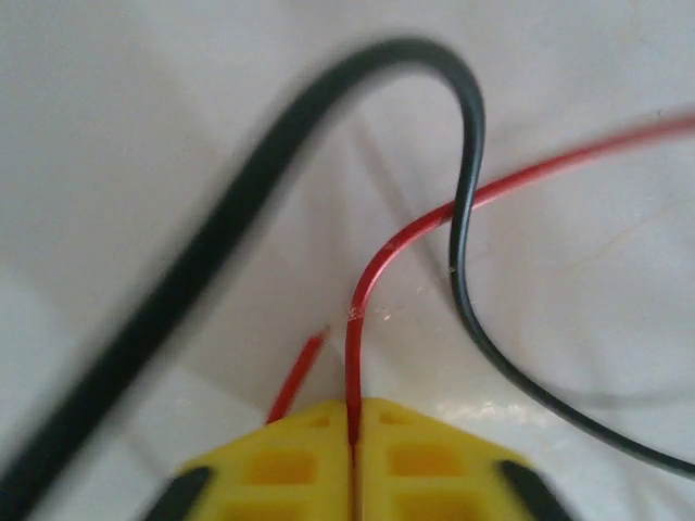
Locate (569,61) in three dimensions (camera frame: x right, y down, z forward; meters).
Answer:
(0.041, -0.037, 0.079)

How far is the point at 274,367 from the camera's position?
8.5 cm

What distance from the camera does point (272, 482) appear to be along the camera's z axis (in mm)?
66

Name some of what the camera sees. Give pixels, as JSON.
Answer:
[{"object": "red cable", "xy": [369, 271]}, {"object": "black cable", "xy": [469, 164]}]

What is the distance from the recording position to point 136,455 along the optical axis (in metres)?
0.087

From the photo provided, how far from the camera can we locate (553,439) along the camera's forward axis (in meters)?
0.093

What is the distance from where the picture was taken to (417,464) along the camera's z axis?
7.3 centimetres

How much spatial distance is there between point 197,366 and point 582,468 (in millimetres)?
87

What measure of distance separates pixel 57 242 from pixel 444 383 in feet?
0.263

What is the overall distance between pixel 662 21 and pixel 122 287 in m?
0.113

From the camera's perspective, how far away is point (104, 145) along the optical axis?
7.6 centimetres

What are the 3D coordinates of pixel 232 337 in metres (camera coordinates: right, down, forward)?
(-0.023, 0.015, 0.084)

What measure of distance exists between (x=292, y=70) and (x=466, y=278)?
0.051 meters

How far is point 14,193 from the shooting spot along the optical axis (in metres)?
0.076

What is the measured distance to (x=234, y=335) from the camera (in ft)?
0.275
